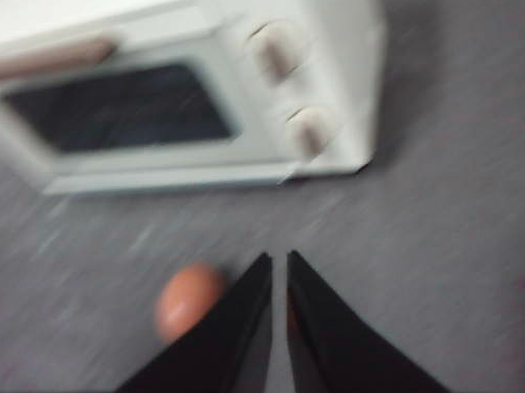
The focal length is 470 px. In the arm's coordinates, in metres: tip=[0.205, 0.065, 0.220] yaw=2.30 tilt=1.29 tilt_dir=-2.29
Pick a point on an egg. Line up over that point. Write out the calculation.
Egg: pixel (188, 299)
Going straight down, the gripper lands: below the image
Offset right in the image: about -0.136 m
Offset up in the image: about 0.123 m
Image right, in the arm's axes = (cos(yaw), sin(yaw)) = (cos(2.30), sin(2.30)) = (-0.666, 0.746)
Image up, in the arm's axes = (-sin(yaw), cos(yaw)) = (-0.746, -0.666)
Move = offset right * image right + offset up * image up = -0.136 * (-0.666, 0.746) + 0.123 * (-0.746, -0.666) = (-0.001, -0.183) m
Goal = tip + move = (0.205, 0.065) + (-0.001, -0.183) = (0.204, -0.118) m
Length of the move = sqrt((-0.001)^2 + (-0.183)^2) = 0.183 m
Lined up before the move (within 0.02 m)? 0.183 >= 0.02, so no
